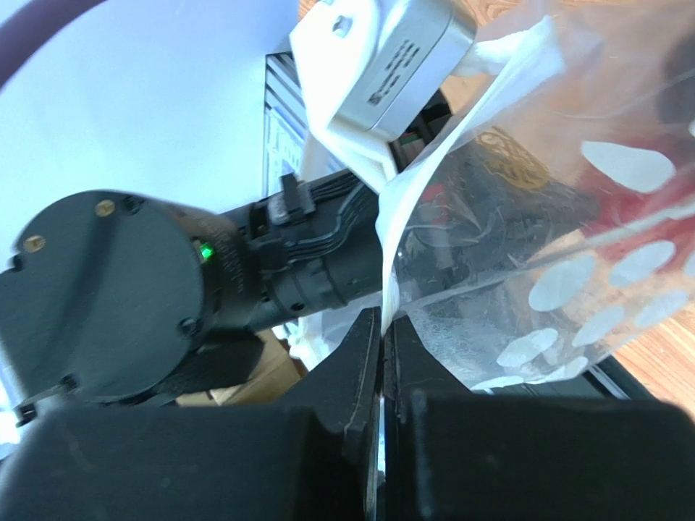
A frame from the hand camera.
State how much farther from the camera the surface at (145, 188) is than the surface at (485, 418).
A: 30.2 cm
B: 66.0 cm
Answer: B: 66.0 cm
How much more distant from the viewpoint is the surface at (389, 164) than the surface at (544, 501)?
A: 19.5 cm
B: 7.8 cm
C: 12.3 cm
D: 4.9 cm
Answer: C: 12.3 cm
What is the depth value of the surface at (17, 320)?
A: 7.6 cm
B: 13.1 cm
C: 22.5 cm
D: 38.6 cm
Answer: B: 13.1 cm
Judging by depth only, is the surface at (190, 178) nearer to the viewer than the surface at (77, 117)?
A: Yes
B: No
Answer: B: No
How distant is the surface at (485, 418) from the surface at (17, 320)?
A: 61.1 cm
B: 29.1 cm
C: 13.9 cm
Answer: C: 13.9 cm
